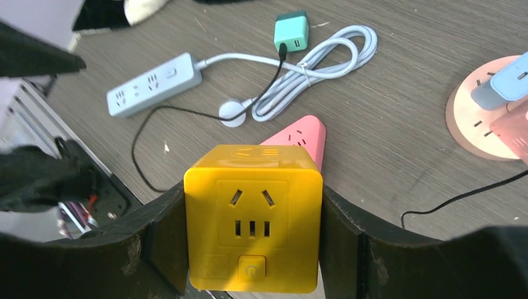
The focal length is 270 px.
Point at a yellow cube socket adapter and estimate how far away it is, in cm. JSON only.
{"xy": [253, 184], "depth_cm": 11.4}
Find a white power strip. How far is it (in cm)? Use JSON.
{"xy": [175, 76], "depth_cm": 40.3}
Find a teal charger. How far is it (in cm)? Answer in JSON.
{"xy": [292, 27], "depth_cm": 33.7}
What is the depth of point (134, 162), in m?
0.45
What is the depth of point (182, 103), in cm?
42.9
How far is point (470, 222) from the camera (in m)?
0.28
